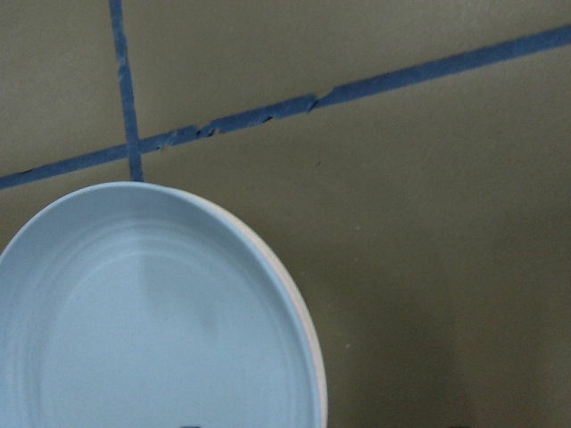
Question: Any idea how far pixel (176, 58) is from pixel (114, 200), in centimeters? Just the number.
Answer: 10.3

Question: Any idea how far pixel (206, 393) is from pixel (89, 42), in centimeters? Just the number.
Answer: 25.0

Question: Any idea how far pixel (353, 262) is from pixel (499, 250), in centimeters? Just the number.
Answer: 7.4

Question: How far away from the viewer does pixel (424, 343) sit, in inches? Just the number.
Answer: 8.6

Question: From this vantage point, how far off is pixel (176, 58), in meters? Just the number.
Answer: 0.271

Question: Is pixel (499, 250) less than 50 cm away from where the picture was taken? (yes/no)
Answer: yes

